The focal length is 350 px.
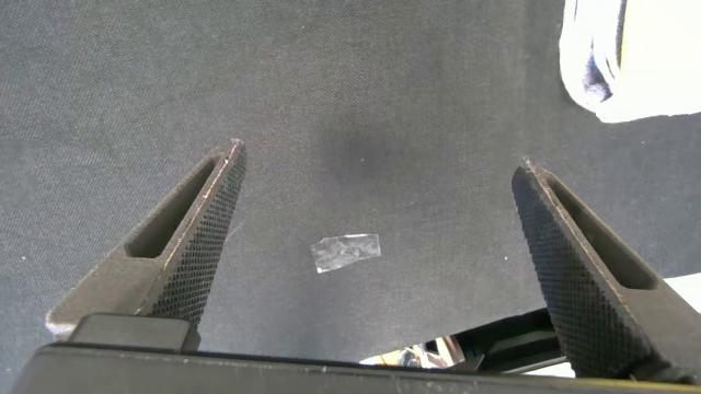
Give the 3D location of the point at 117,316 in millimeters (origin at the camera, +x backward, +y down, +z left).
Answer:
(-63, 22, 40)

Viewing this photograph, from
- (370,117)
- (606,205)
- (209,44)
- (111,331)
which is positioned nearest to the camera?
(111,331)

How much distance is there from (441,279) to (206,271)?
28.3 centimetres

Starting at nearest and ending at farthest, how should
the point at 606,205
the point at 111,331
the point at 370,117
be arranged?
the point at 111,331, the point at 370,117, the point at 606,205

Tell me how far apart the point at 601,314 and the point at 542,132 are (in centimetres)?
24.6

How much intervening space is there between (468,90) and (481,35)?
0.04 meters

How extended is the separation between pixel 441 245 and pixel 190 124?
0.23 meters

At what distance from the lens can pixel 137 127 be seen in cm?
24.3

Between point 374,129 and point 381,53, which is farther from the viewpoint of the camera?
point 374,129

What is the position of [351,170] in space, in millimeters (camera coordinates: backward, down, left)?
(-278, -20, -6)

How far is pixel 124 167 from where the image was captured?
0.26 metres

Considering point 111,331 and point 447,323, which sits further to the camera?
point 447,323

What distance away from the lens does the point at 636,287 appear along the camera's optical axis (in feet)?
0.26

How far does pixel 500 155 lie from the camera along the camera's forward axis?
289 millimetres

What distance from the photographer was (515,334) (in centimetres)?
43.7

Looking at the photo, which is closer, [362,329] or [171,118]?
[171,118]

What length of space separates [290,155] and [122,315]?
210mm

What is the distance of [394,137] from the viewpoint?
0.27m

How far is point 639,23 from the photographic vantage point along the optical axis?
0.746 feet

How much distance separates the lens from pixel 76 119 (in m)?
0.24

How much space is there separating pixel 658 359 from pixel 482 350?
1.406 feet

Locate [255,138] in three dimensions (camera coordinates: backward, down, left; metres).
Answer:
(-0.257, -0.042, 0.064)

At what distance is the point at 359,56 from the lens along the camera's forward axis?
9.51 inches
